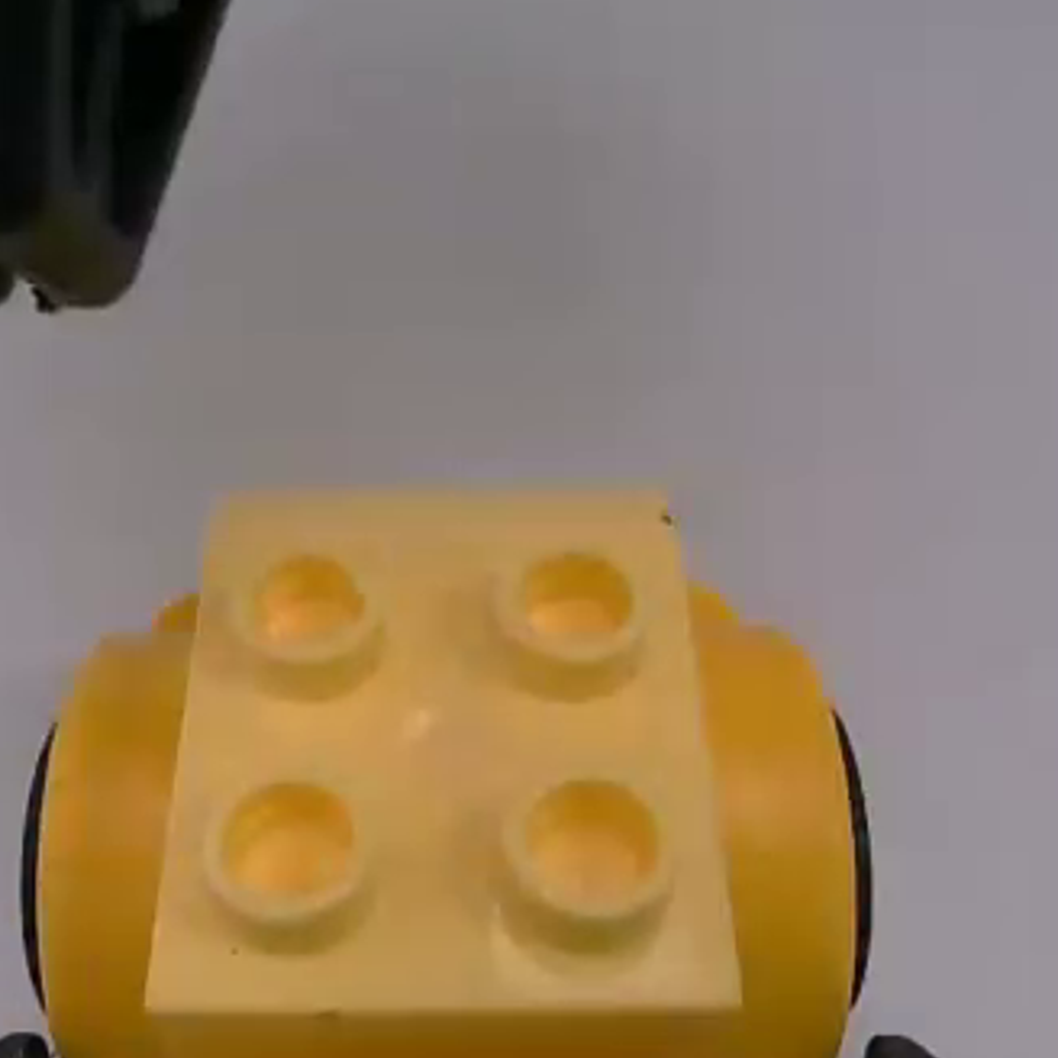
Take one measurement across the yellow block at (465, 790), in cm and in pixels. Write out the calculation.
Actual size ~ 3.3 cm
Opposite edges: (175, 790), (711, 790)
Size in pixels = 711 - 175 = 536 px
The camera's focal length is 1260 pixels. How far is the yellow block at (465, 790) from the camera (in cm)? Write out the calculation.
Distance = focal length * actual size / size in pixels = 1260 * 3.3 / 536 = 7.8 cm
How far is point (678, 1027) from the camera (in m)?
0.071
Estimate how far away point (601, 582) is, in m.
0.086
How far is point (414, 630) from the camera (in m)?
0.084
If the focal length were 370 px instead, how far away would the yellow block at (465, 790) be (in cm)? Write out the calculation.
Distance = focal length * actual size / size in pixels = 370 * 3.3 / 536 = 2.3 cm
